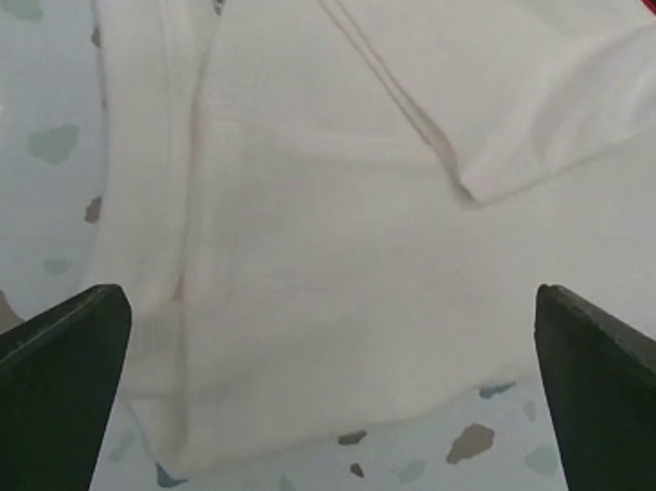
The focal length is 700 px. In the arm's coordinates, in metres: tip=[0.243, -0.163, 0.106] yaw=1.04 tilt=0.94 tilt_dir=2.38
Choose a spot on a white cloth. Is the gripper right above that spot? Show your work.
White cloth: at (430, 119)
Going straight down, the gripper lands at: (255, 272)
Error right in the image ≈ 0.063 m
Error up in the image ≈ 0.054 m
Image right, in the arm's axes = (cos(yaw), sin(yaw)) = (cos(1.04), sin(1.04)) = (0.506, 0.862)
Image up, in the arm's axes = (-sin(yaw), cos(yaw)) = (-0.862, 0.506)
Move = error right * image right + error up * image up = 0.063 * (0.506, 0.862) + 0.054 * (-0.862, 0.506) = (-0.015, 0.082) m
Target = tip + move = (0.243, -0.163) + (-0.015, 0.082) = (0.228, -0.081) m
Distance to move = sqrt((-0.015)^2 + 0.082^2) = 0.083 m
Lined up (within 0.02 m)? 0.083 >= 0.02, so no
